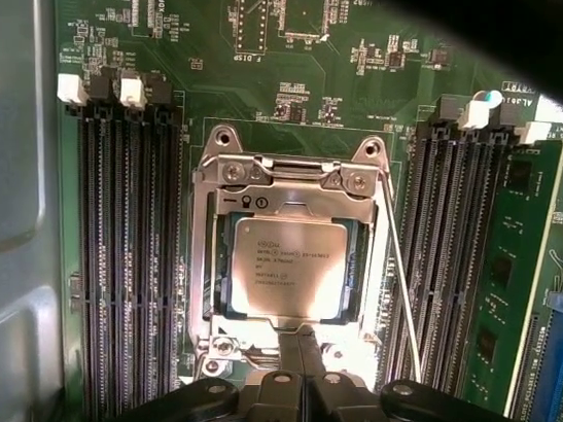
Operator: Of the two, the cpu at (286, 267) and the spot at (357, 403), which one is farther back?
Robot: The cpu at (286, 267)
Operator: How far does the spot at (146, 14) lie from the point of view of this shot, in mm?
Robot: 145 millimetres
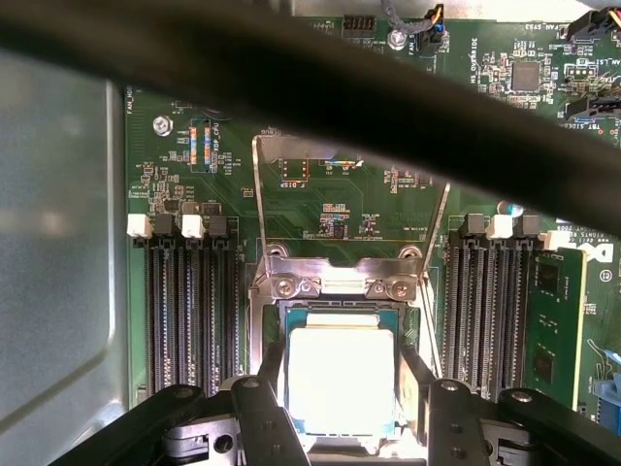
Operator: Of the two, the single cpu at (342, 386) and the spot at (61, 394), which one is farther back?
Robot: The single cpu at (342, 386)
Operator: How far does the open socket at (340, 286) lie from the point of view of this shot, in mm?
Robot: 160 millimetres
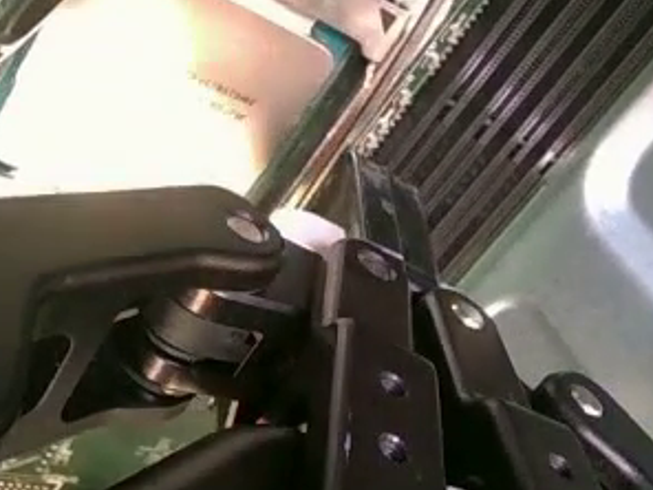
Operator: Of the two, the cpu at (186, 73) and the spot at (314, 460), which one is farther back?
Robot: The cpu at (186, 73)
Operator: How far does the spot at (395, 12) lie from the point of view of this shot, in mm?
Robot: 138 millimetres
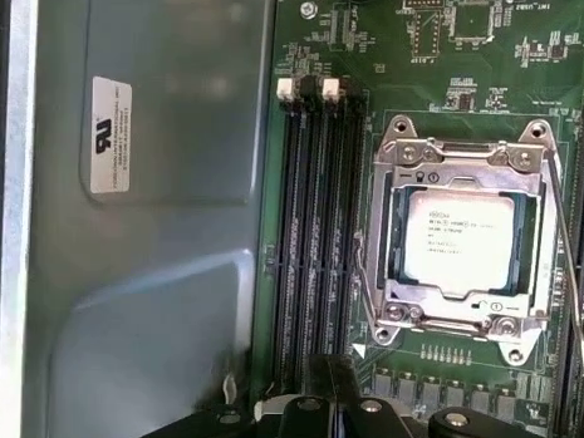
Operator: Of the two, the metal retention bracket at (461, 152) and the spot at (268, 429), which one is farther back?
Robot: The metal retention bracket at (461, 152)
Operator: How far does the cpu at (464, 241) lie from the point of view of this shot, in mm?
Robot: 210 millimetres
